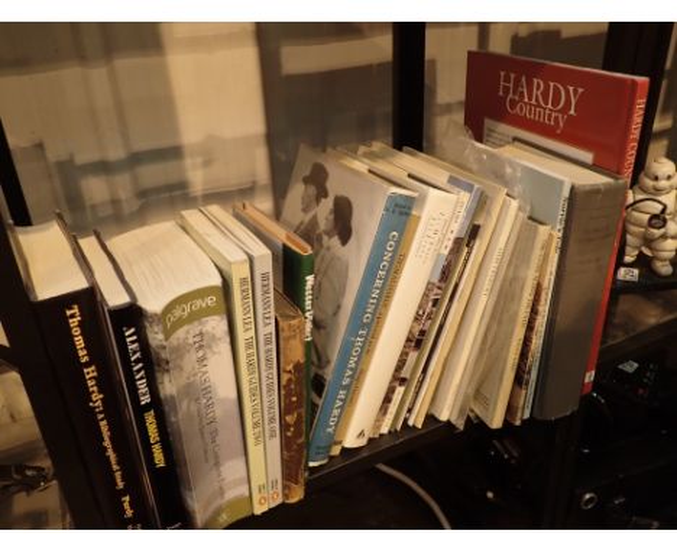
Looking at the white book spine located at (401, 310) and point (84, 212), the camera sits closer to the white book spine located at (401, 310).
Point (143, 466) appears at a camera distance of 0.70 m.
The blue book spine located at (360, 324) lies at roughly 0.73 m from the camera.
